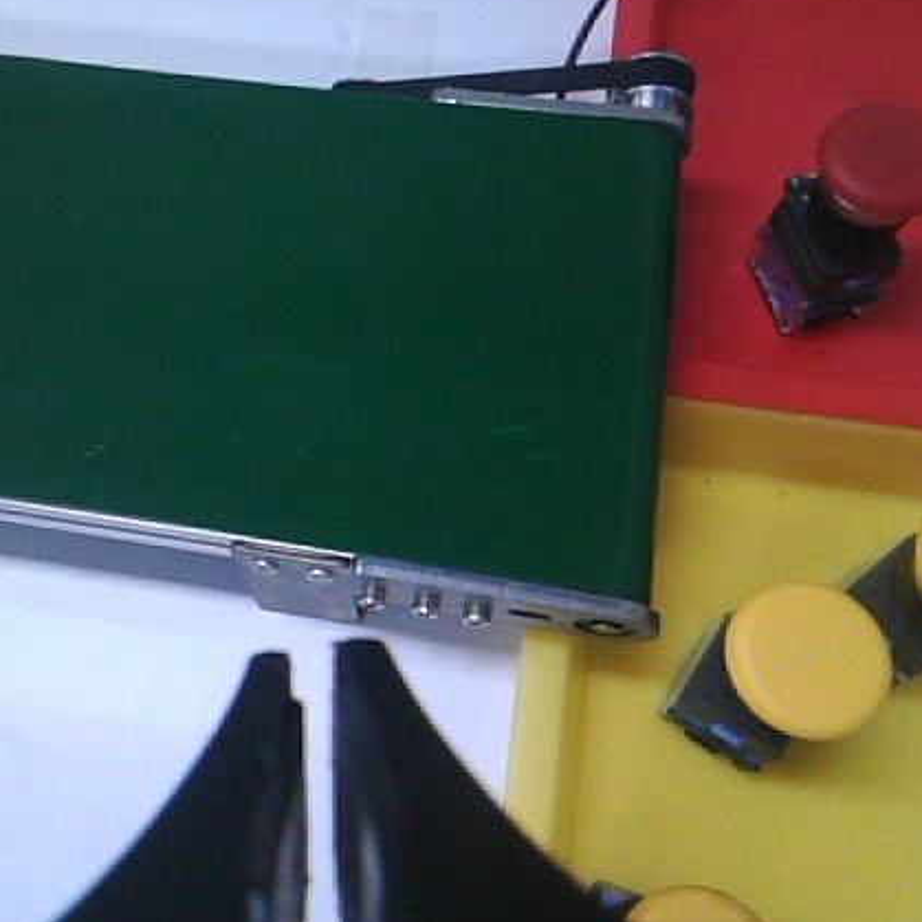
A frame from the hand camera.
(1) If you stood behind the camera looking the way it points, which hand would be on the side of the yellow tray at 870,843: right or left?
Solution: Right
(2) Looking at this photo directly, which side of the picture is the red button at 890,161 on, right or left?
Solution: Right
